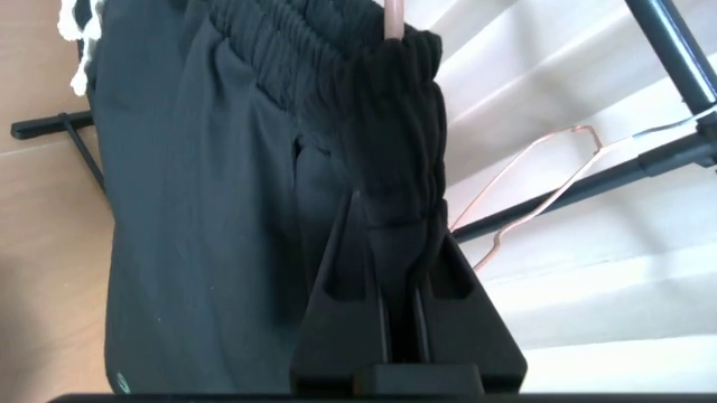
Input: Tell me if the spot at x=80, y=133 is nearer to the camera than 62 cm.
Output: nope
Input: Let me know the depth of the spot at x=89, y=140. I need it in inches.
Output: 43.2 in
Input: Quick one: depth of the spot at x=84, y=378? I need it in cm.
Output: 89.9 cm
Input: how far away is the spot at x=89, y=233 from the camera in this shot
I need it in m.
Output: 1.017 m
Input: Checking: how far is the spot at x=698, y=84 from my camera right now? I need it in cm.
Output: 32.5 cm
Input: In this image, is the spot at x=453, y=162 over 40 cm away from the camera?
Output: yep
